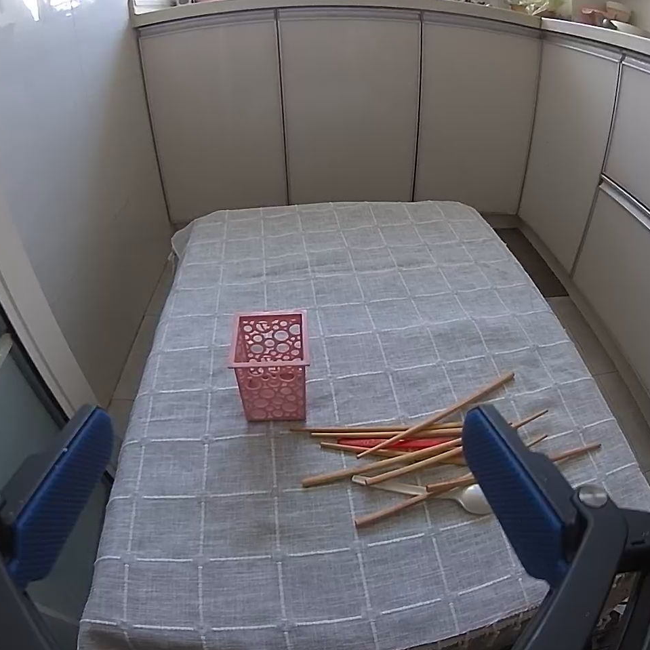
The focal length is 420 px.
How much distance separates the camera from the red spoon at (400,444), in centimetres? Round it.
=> Roughly 38 cm from the viewpoint.
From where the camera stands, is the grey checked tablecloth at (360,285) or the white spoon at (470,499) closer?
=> Looks like the white spoon.
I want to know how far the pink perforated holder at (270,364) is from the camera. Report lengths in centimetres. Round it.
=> Depth: 35 cm.
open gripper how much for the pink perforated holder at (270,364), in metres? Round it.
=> It measures about 0.06 m.
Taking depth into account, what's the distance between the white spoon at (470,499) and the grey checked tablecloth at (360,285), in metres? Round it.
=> Roughly 0.35 m.
